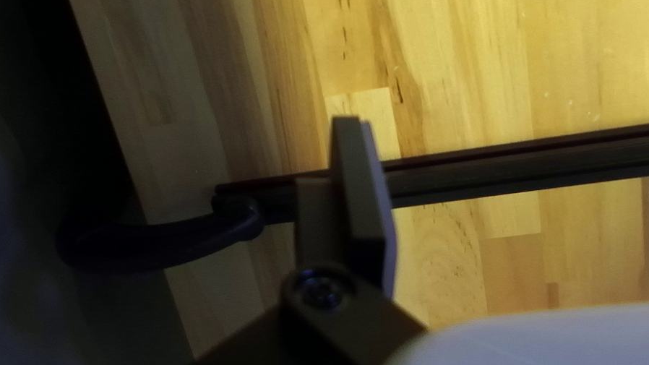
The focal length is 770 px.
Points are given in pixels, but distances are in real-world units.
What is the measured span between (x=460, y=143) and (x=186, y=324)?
0.214 metres

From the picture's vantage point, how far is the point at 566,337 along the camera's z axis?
7.9 cm

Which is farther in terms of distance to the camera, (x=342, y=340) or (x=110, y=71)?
(x=110, y=71)

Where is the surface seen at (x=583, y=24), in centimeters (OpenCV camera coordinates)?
(12.6, -7.8, 38.6)

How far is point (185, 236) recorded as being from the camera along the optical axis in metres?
0.416

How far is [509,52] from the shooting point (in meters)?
0.395

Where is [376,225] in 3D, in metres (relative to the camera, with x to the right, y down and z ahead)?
(0.007, 0.006, 0.112)

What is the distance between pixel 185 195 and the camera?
17.67 inches

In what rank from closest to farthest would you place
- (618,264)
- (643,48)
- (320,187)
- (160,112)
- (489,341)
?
(489,341)
(320,187)
(643,48)
(160,112)
(618,264)

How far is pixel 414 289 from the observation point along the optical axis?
474mm

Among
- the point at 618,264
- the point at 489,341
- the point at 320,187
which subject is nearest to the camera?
the point at 489,341

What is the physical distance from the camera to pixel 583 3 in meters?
0.381

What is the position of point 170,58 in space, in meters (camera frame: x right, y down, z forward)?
(-0.083, -0.067, 0.405)

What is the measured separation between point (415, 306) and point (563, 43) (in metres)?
0.183

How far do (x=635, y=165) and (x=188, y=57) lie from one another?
0.785ft

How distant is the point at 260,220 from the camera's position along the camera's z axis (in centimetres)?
42.4

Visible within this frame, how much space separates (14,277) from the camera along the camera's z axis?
47.1cm

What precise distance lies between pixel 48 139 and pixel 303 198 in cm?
43.8

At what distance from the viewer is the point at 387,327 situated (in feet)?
0.323

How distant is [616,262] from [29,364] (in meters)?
0.357

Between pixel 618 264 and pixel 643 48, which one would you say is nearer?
pixel 643 48

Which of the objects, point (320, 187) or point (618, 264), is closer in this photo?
point (320, 187)

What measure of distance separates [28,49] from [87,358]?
0.725 ft
